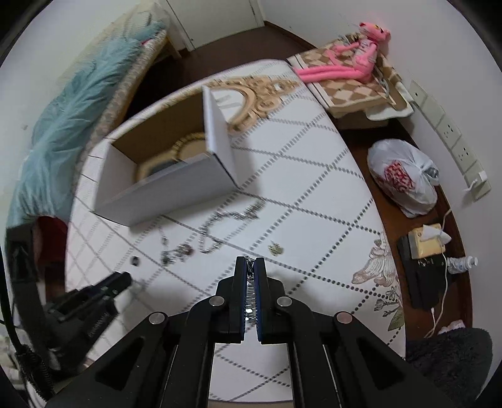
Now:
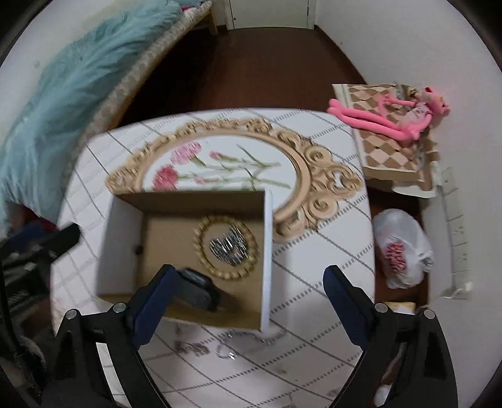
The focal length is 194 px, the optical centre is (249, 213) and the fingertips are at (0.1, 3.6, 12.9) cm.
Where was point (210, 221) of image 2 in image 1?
[183, 142]
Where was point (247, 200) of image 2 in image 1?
[195, 105]
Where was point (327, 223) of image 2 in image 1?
[275, 112]
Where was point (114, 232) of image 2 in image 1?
[108, 171]
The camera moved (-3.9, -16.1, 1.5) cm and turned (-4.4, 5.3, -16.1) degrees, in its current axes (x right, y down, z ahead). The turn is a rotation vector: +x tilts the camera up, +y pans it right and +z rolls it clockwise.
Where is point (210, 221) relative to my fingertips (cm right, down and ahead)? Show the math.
In image 1: (183, 142)
Lens distortion: too large to triangulate
Depth by eye ≈ 22.8 cm
Right of the camera = (x - centre x) · depth / focal length = (210 - 249) · 22.8 / 194 = -4.6 cm
Down from the camera = (y - centre y) · depth / focal length = (221 - 213) · 22.8 / 194 = 0.9 cm
From the fingertips = (right, down, depth) - fingertips = (-4.6, 0.9, 22.8) - (0.1, 3.6, 12.9) = (-4.7, -2.7, 9.9) cm
If I closed now, would that point be between the fingertips? no
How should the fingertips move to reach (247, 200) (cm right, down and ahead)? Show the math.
In image 1: (195, 105)
Lens distortion: too large to triangulate
Depth by eye ≈ 18.9 cm
Right of the camera = (x - centre x) · depth / focal length = (247 - 249) · 18.9 / 194 = -0.2 cm
Down from the camera = (y - centre y) · depth / focal length = (200 - 213) · 18.9 / 194 = -1.3 cm
From the fingertips = (right, down, depth) - fingertips = (-0.2, -1.3, 18.9) - (0.1, 3.6, 12.9) = (-0.3, -4.9, 6.0) cm
If I closed now, would that point be between the fingertips? no
